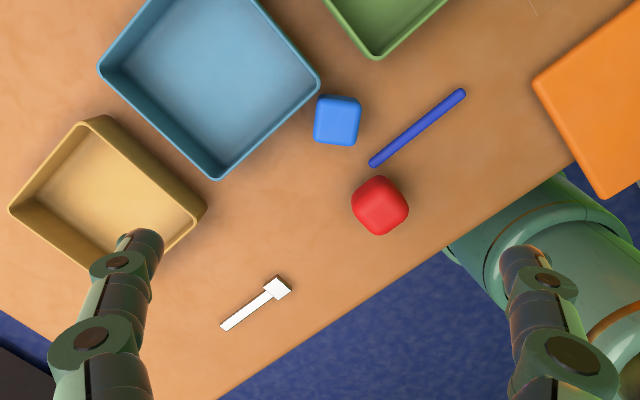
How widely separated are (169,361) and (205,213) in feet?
0.982

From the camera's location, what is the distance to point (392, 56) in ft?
1.277

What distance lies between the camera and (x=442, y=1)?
0.324 m

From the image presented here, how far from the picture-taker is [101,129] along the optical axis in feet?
1.257

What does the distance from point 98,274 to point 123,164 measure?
42.7 centimetres

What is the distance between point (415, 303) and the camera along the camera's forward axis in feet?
4.847

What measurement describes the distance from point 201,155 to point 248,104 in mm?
83

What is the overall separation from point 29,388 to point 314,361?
1264 mm

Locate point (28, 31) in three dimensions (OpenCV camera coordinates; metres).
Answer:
(-0.324, -0.188, 0.381)

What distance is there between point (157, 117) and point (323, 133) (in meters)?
0.188

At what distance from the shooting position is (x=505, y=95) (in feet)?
1.331

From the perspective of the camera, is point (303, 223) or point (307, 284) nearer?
point (303, 223)

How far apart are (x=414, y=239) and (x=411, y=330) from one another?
3.976 feet

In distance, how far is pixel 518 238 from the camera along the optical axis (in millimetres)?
545

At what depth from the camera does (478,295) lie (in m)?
1.458

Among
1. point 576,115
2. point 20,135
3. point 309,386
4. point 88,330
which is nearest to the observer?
point 88,330

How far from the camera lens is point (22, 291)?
527 millimetres

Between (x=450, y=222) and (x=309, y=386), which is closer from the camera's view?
(x=450, y=222)

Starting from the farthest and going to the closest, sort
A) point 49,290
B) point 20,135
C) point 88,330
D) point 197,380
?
point 197,380 → point 49,290 → point 20,135 → point 88,330

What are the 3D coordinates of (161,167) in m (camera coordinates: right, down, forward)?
(-0.198, -0.041, 0.427)

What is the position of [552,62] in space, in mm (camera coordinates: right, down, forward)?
(266, -157, 391)

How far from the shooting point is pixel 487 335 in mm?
1549

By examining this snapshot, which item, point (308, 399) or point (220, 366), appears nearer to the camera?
point (220, 366)
